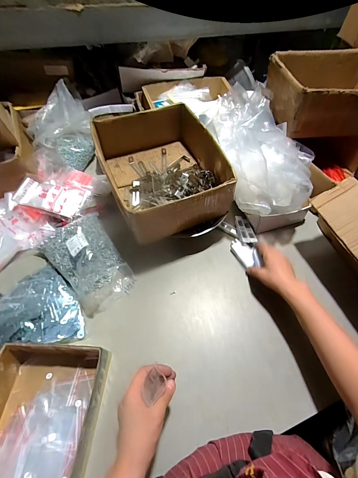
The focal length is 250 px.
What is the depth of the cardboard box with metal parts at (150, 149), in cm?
60.9
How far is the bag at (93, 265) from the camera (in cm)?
57.3
